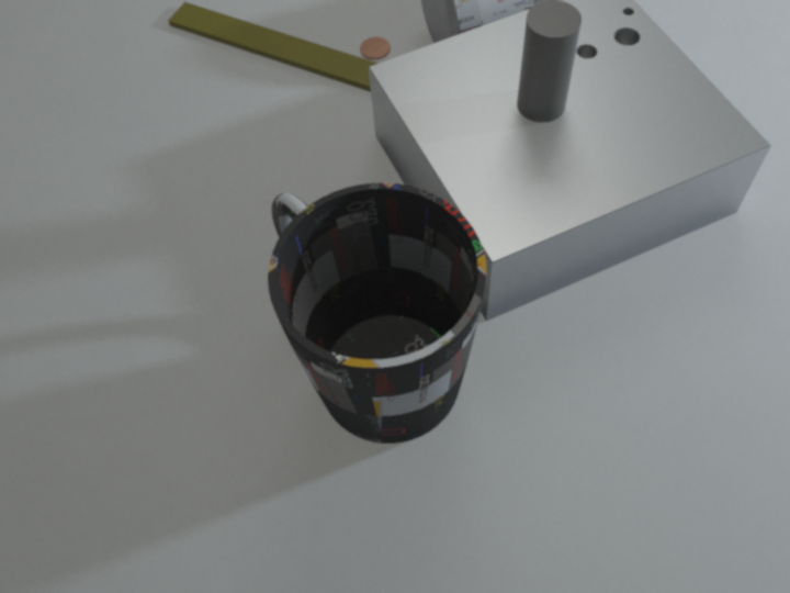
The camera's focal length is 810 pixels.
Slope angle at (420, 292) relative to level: 85°
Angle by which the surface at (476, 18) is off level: 70°
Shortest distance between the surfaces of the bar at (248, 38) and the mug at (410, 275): 0.151 m
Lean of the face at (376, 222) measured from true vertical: 4°
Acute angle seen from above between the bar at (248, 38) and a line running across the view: 26°
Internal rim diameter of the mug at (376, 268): 0.085 m
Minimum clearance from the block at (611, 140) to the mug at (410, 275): 0.019 m
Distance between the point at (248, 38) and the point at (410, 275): 0.250 m
